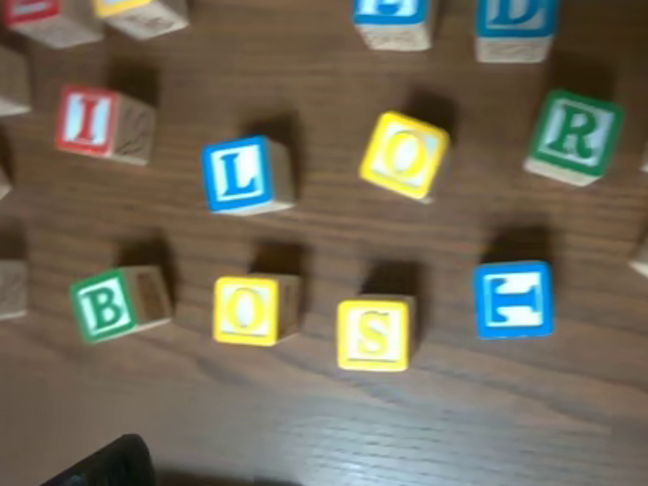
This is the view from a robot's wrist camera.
A hand sweeping in sideways from the right side of the frame would come level with which one first, the wooden cube at pixel 108,122 or the yellow cube at pixel 403,160?
Answer: The yellow cube.
To move the wooden cube at pixel 108,122 toward the middle of the image, do I slide it left or right?
Answer: Right.
